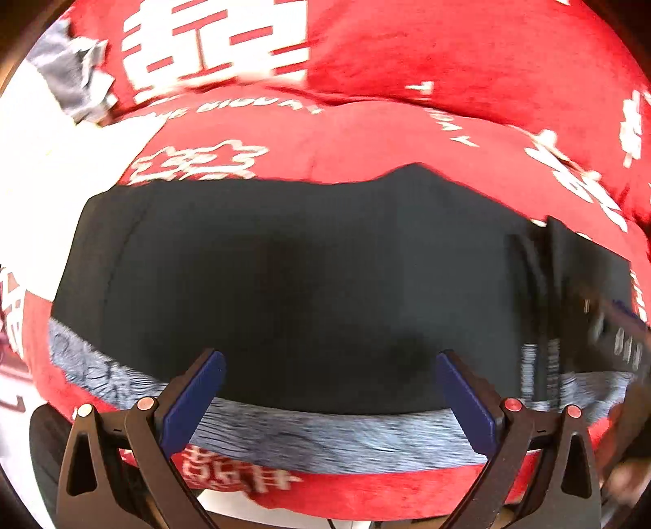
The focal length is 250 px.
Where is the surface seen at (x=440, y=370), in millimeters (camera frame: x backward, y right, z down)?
(-99, 51, 42)

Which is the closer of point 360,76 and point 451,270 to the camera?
point 451,270

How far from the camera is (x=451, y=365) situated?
0.295 ft

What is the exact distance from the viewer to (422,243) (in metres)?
0.149

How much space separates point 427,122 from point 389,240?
0.817 ft

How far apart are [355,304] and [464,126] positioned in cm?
34.0

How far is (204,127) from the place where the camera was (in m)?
0.247

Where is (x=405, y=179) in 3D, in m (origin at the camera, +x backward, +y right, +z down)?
(-0.168, 0.057, -0.072)

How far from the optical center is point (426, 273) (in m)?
0.142

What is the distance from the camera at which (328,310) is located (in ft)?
0.441

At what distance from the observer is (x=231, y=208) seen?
15.7 centimetres

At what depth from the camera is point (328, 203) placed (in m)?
0.164

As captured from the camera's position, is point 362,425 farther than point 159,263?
No

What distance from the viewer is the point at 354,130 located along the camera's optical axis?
271 millimetres

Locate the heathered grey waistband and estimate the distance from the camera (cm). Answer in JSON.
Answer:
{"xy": [326, 431], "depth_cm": 11.0}

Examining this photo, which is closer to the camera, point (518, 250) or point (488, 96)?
point (518, 250)

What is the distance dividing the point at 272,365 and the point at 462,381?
9.0 cm

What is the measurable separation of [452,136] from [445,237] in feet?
0.699
